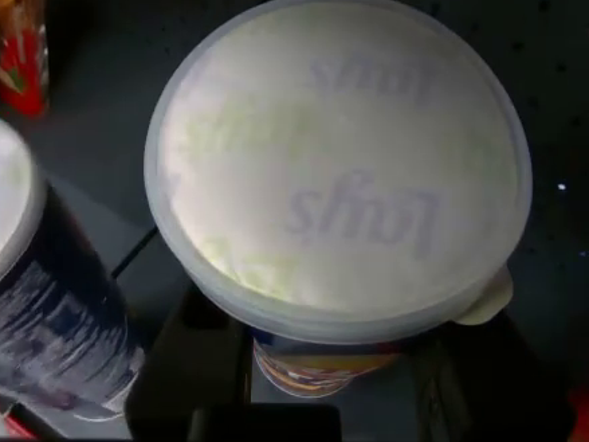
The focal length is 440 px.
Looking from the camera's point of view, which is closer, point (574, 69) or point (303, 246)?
point (303, 246)

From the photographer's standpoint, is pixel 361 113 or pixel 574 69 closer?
pixel 361 113

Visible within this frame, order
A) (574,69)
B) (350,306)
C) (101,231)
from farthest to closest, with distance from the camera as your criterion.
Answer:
(101,231) → (574,69) → (350,306)

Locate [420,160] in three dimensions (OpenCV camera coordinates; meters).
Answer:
(0.022, -0.010, 0.077)

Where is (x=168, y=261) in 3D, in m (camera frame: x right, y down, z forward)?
(-0.098, 0.032, 0.344)

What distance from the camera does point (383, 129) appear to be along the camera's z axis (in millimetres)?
79

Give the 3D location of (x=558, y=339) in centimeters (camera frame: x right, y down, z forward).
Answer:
(20.5, 9.2, 34.8)

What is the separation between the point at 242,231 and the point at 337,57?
0.039 meters

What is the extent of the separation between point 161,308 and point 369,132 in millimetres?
282

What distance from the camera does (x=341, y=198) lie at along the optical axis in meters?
0.073

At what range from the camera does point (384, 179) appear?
0.075 m

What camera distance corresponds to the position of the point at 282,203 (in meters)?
0.072

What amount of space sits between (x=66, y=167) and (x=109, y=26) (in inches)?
6.73

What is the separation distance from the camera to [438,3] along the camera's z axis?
26.2 centimetres

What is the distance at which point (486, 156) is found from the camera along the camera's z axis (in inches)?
3.07

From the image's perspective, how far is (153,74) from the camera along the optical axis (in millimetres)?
438

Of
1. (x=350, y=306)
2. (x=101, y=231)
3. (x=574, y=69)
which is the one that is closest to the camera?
(x=350, y=306)

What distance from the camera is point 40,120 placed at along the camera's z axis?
394 millimetres

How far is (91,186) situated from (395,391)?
0.287 m

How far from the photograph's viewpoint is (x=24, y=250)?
0.115 meters

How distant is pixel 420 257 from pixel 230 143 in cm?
3.7

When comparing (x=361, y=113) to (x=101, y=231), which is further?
(x=101, y=231)
